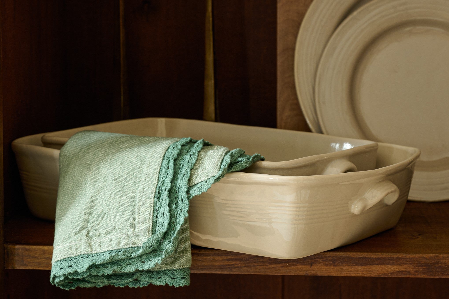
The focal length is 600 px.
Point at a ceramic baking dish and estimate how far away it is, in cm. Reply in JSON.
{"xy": [264, 203], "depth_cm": 59.5}
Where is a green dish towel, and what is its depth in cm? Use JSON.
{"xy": [131, 206], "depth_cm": 60.7}
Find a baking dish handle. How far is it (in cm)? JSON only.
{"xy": [376, 196], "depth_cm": 60.9}
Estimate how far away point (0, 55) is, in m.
0.703
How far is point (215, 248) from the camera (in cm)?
65.2
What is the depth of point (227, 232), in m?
0.630
